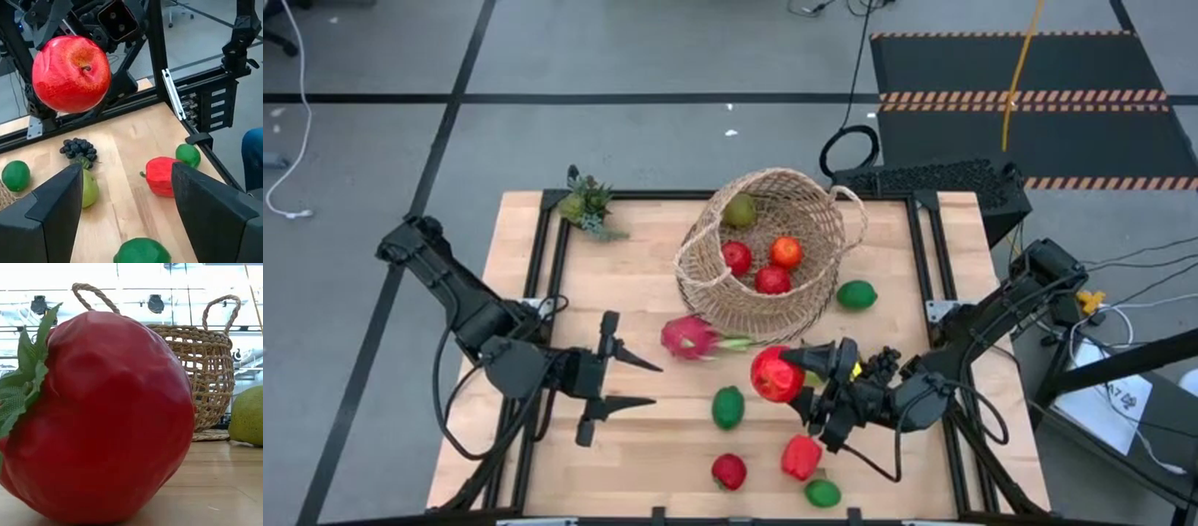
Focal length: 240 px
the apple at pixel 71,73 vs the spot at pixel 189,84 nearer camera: The apple at pixel 71,73
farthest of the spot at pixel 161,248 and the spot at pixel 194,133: The spot at pixel 194,133
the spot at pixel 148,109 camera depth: 73.7 centimeters
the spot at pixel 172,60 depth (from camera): 293.2 centimeters
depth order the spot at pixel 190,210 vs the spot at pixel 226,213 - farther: The spot at pixel 190,210
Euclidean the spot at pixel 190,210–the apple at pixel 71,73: 16.9 centimeters
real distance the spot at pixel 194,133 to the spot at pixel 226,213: 56.5 centimeters
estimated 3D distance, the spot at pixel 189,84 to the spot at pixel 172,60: 228.3 centimeters
